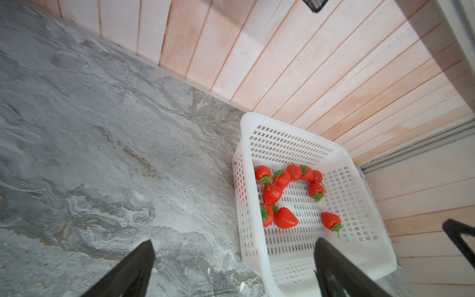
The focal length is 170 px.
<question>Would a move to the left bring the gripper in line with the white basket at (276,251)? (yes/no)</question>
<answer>no</answer>
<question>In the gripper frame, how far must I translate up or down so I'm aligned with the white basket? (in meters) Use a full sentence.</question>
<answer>In the gripper frame, the vertical correction needed to align with the white basket is 0.217 metres down.</answer>
